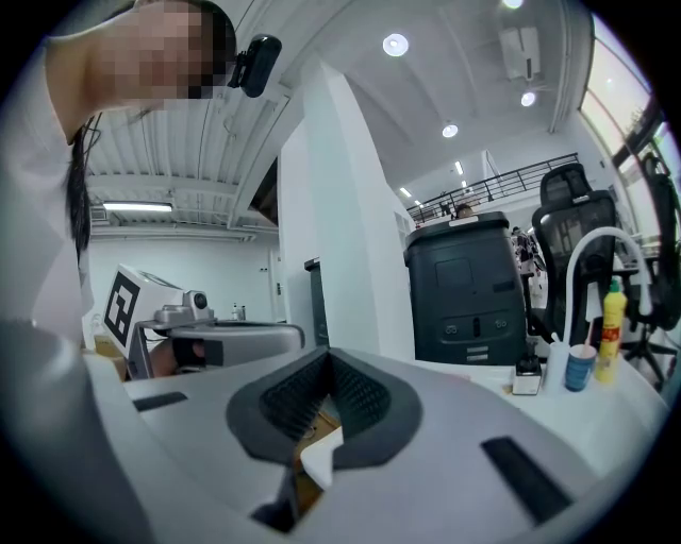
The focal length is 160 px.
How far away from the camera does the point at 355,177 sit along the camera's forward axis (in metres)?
0.448

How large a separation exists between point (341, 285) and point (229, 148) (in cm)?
229.6

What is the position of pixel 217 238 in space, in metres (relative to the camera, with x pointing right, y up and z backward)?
(-2.751, 0.741, -3.212)

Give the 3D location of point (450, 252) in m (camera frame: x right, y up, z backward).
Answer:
(0.505, 0.080, -0.620)

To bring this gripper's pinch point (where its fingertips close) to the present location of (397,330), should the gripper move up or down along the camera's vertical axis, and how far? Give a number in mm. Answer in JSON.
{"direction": "down", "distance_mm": 137}

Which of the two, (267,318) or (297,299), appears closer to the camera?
(297,299)

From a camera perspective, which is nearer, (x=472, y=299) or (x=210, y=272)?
(x=472, y=299)

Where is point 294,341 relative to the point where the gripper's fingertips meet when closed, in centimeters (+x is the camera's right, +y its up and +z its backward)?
(-2.7, -0.5, -1.6)

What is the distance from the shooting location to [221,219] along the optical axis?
9.892 feet

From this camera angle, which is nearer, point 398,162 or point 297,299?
point 297,299

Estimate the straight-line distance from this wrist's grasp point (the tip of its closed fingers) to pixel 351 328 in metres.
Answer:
0.377

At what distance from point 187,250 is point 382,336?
4.173 m

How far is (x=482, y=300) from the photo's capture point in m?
0.535

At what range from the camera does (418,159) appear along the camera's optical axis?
174.67 inches

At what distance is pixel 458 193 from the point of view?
4508 millimetres

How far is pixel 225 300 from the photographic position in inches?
124.65

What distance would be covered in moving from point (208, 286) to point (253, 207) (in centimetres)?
200.7

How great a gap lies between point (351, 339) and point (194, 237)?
4.144 metres

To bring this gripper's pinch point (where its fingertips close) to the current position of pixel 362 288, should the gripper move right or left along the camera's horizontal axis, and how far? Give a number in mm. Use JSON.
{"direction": "right", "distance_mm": 78}

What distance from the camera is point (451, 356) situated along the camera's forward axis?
581 mm

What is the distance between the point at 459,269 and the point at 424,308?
23.7cm

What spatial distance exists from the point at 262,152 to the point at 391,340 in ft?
6.927

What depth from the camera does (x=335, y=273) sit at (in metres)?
0.501

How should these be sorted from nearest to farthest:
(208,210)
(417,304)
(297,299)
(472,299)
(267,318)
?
(472,299) → (417,304) → (297,299) → (208,210) → (267,318)

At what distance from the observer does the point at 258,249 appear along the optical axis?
3780 mm

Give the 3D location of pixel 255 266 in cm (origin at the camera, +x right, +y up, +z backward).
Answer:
(-196.0, 10.2, -369.8)

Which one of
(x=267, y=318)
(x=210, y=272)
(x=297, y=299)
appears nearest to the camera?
(x=297, y=299)
